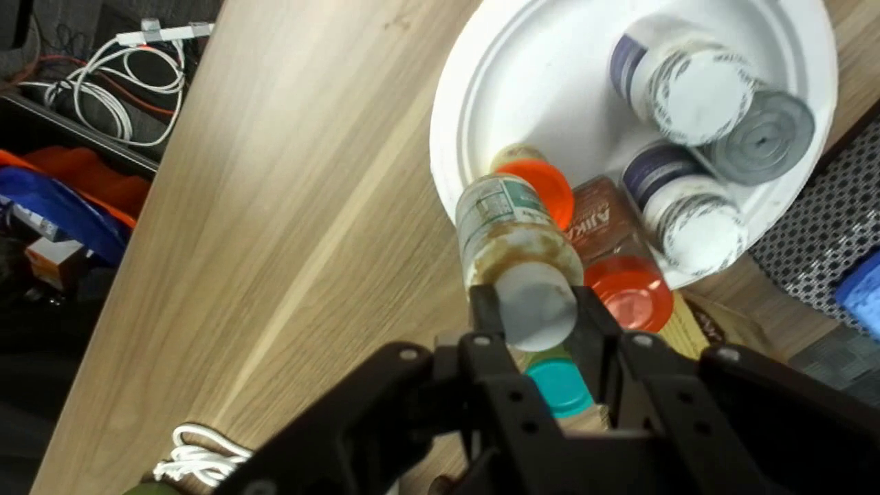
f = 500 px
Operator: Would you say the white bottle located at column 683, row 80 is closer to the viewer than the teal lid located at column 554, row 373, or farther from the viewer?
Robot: Closer.
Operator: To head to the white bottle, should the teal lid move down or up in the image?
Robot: Up.
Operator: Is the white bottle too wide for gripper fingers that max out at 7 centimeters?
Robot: No.
